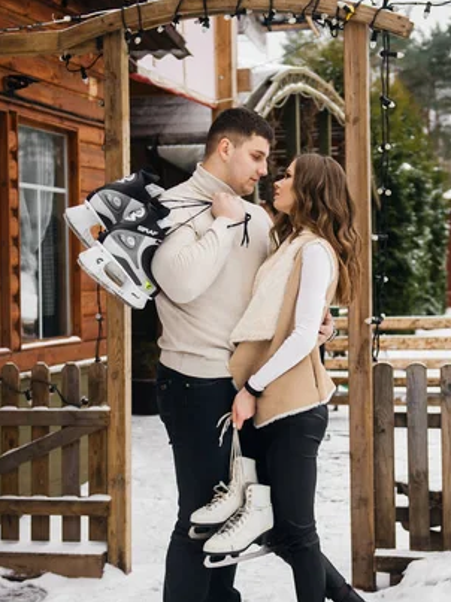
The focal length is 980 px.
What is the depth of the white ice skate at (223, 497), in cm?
374.0
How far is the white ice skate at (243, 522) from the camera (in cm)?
370.9
